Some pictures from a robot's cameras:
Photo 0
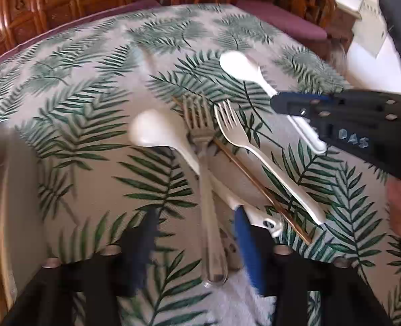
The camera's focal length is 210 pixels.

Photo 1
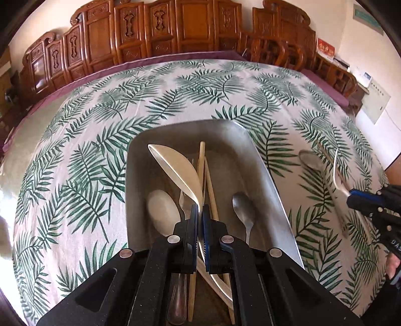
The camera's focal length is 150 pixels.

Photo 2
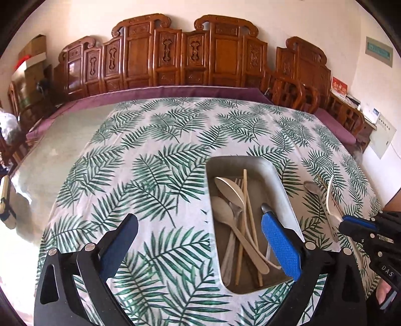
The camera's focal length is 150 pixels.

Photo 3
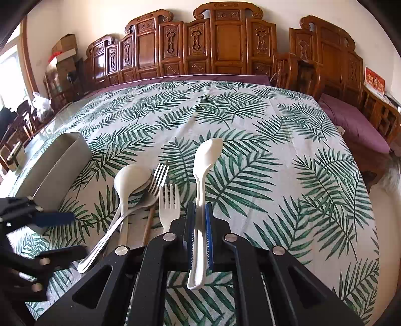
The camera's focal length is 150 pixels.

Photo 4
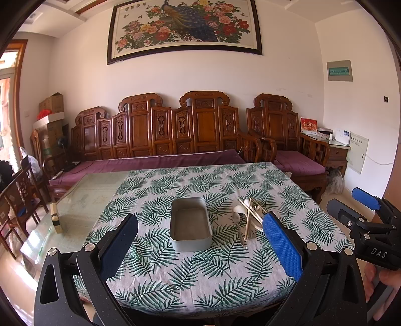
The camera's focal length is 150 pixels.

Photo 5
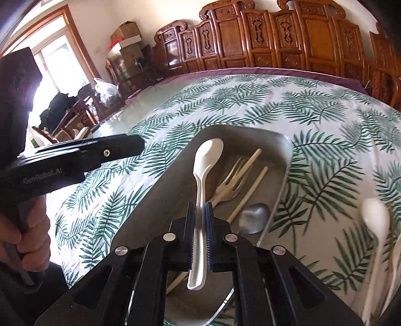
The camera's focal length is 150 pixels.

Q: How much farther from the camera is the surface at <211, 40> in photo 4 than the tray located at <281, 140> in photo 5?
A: 108 centimetres
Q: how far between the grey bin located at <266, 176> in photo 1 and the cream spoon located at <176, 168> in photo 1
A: 8 centimetres
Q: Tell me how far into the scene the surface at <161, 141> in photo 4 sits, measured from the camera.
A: 156 centimetres
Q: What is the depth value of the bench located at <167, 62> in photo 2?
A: 98 centimetres
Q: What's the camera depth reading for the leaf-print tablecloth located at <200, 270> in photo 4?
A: 35 centimetres
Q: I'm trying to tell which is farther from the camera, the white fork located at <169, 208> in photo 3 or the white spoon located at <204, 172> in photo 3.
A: The white fork
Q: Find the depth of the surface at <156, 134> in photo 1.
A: 16 centimetres
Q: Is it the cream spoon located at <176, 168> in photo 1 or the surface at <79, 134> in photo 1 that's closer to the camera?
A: The cream spoon located at <176, 168> in photo 1
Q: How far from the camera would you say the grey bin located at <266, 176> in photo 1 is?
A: 13 centimetres
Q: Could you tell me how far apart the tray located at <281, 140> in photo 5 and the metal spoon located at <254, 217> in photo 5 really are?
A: 9 centimetres
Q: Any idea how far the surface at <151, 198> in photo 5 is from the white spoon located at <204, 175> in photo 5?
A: 7 centimetres
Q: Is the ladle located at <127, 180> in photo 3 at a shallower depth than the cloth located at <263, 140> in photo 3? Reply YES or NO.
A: YES
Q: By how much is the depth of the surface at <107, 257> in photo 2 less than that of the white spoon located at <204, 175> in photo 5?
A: 8 centimetres
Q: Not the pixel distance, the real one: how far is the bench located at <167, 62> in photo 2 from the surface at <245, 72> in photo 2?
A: 63 centimetres
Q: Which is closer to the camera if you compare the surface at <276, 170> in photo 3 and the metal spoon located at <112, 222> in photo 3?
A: The metal spoon located at <112, 222> in photo 3
